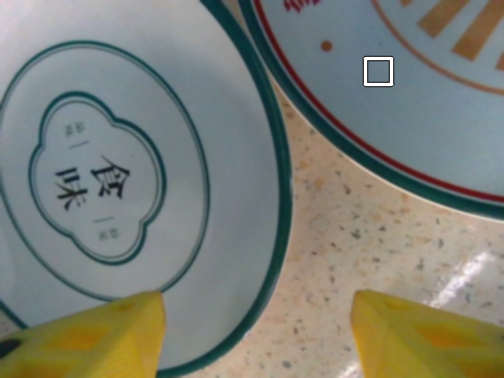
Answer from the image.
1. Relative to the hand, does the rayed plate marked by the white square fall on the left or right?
right
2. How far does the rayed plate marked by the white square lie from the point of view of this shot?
9.0 centimeters
